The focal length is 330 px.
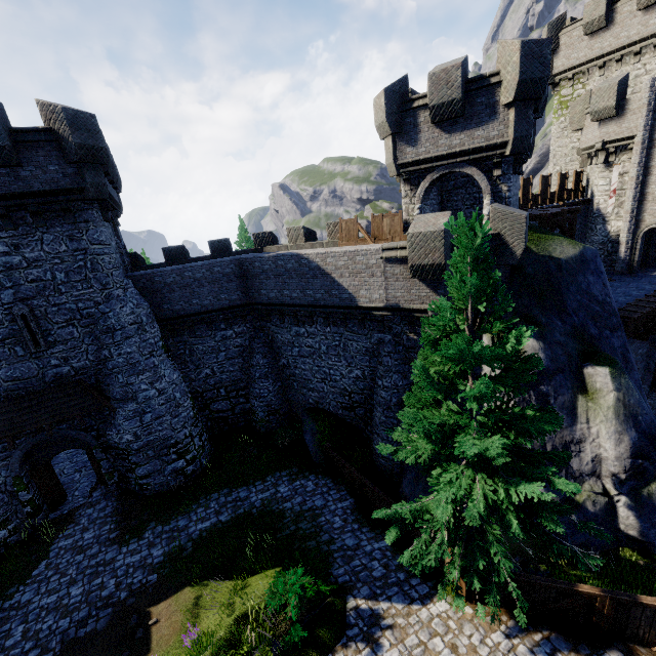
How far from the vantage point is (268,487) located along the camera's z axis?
16.0 metres

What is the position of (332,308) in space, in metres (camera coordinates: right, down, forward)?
(0.22, -0.97, 15.87)

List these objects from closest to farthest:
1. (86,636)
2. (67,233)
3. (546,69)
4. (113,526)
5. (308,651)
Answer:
(308,651), (86,636), (546,69), (67,233), (113,526)

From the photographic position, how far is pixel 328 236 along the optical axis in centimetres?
1939

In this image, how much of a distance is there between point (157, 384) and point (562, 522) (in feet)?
58.7

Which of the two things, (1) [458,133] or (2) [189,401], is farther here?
(2) [189,401]

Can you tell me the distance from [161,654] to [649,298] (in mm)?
26024

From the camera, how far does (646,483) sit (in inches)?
457

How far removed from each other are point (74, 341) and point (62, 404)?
2782 millimetres

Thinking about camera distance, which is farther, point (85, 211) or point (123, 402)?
point (123, 402)

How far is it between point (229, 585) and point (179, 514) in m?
4.85

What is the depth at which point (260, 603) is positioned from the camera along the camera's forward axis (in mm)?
8797

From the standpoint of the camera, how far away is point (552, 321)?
1291 centimetres

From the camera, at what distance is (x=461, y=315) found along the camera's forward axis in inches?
332

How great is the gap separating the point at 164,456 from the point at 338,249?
13539 mm

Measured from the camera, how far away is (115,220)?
65.2 feet

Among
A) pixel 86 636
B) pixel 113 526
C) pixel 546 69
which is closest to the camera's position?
pixel 86 636

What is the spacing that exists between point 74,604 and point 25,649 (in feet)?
4.73

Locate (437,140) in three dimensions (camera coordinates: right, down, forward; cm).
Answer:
(489, -837, 1468)

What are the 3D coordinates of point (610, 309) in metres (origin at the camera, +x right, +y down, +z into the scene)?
(12.23, -0.82, 14.20)

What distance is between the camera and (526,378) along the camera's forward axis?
28.0 feet

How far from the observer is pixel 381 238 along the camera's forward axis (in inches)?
674

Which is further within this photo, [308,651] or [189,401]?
[189,401]
